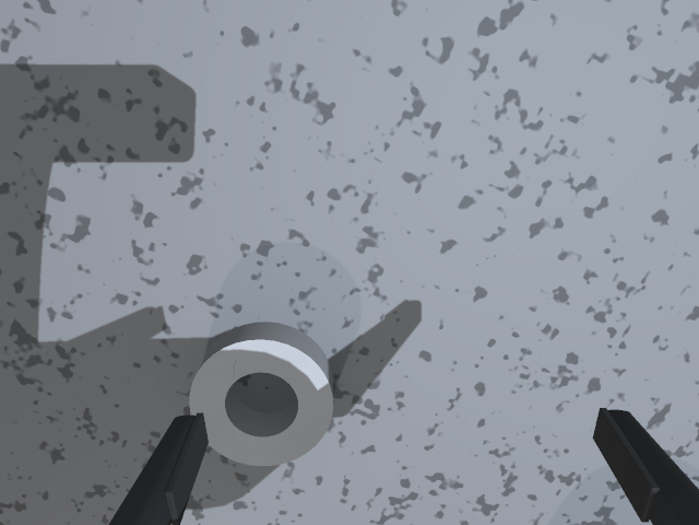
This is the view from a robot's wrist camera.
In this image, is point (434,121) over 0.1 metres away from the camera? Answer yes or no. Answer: Yes
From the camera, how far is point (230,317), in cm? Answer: Approx. 23.2 centimetres
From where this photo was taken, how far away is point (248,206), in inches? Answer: Approx. 8.6 inches
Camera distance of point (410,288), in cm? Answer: Approx. 23.0 centimetres
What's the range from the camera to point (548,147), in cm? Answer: Approx. 21.5 centimetres
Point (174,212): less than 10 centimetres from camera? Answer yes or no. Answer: No
